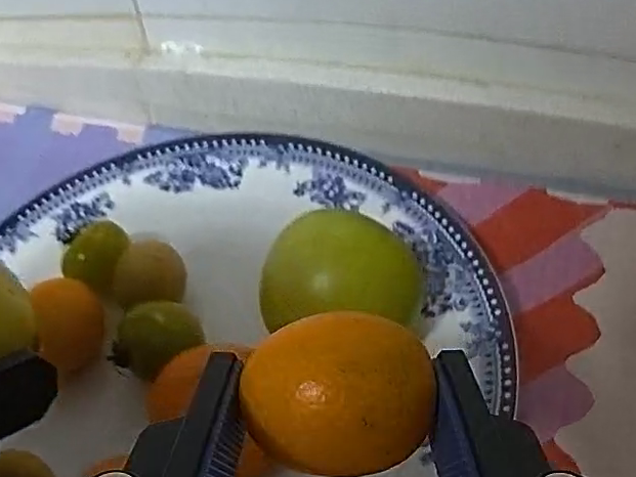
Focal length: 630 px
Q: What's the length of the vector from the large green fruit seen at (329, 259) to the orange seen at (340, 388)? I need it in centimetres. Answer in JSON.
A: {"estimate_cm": 7.5}
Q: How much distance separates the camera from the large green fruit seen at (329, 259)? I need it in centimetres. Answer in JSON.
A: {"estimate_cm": 17.5}
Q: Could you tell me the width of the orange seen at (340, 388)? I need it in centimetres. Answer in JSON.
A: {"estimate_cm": 3.4}
